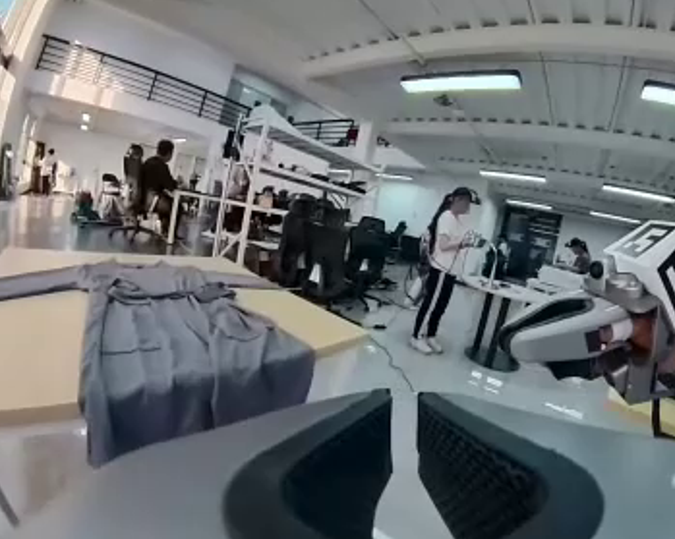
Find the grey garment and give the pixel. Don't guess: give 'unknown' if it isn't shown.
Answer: (173,344)
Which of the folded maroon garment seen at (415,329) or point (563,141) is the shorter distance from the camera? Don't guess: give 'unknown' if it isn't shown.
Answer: unknown
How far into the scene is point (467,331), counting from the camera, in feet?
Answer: 11.0
